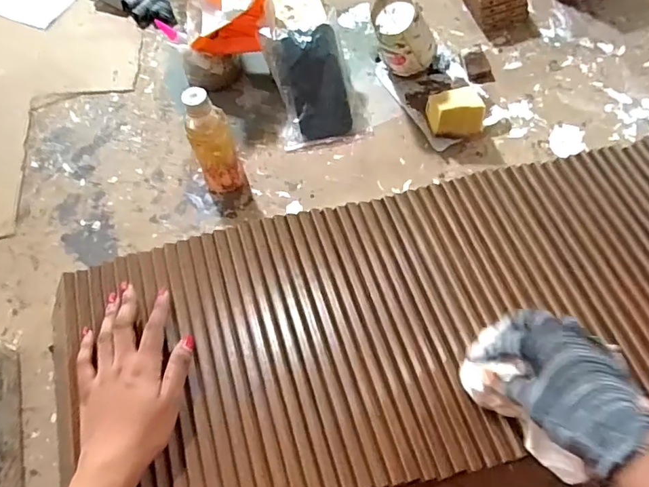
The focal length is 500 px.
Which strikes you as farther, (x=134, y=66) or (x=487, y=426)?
(x=134, y=66)

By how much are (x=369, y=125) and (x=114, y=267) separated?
42.2cm

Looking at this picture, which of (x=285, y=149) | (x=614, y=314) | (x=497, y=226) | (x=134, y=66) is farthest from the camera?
(x=134, y=66)

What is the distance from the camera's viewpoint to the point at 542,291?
1.726 ft

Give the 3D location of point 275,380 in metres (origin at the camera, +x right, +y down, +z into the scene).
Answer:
(-0.047, 0.133, 0.500)

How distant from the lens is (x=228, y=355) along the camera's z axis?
0.51 metres

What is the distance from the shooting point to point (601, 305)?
0.52m

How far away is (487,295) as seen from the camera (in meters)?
0.52

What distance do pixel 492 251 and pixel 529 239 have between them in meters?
0.05

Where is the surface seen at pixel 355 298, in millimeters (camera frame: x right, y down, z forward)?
(32, 58, 536)

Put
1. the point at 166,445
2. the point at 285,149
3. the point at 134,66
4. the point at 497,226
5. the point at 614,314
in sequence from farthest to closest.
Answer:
the point at 134,66
the point at 285,149
the point at 497,226
the point at 614,314
the point at 166,445

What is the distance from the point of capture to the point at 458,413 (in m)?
0.47

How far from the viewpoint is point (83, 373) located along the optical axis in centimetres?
49.2

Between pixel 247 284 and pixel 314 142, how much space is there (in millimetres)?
296

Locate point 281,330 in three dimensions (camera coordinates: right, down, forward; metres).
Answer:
(-0.044, 0.089, 0.523)

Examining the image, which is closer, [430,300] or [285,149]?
[430,300]

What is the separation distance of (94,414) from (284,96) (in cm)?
49.2

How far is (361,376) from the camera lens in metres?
0.49

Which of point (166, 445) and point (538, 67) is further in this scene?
point (538, 67)

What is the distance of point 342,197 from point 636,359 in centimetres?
40.0

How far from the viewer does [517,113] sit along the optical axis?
2.497 ft

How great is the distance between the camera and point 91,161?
76.1 cm

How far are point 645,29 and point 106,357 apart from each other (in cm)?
92.8
